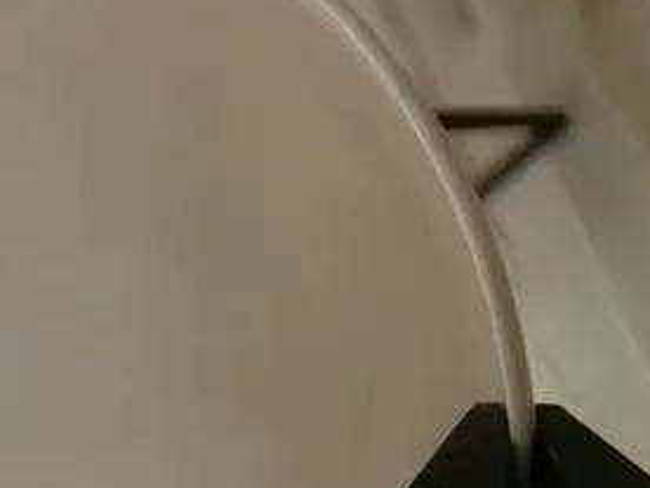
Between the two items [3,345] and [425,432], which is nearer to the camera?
[425,432]

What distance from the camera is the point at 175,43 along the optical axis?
0.136m

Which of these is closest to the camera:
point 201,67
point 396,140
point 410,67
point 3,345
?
point 396,140

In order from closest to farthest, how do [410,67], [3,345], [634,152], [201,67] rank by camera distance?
1. [201,67]
2. [3,345]
3. [634,152]
4. [410,67]

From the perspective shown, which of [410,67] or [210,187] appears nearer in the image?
[210,187]

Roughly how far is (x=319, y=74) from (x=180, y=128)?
0.030m

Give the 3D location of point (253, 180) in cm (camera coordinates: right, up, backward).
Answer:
(-1.1, 1.0, -13.3)

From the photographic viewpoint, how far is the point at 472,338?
4.31 inches

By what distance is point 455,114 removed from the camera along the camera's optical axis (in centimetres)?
42.7

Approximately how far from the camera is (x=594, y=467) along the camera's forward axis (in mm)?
77

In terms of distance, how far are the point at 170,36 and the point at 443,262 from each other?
6.1cm

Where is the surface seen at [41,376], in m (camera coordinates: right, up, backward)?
(-0.055, -0.026, -0.160)

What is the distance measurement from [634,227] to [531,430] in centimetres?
27.8

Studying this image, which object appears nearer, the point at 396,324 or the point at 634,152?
the point at 396,324

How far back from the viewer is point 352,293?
0.408 feet

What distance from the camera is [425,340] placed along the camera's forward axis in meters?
0.116

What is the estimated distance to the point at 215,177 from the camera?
0.451ft

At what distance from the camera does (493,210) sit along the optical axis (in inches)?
16.29

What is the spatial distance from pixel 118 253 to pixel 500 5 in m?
0.307

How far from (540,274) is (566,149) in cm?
6.6

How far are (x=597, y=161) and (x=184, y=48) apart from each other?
0.268 meters

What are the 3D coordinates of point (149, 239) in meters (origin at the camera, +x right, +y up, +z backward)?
(-0.031, 0.001, -0.147)

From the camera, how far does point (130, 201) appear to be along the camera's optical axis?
148 mm
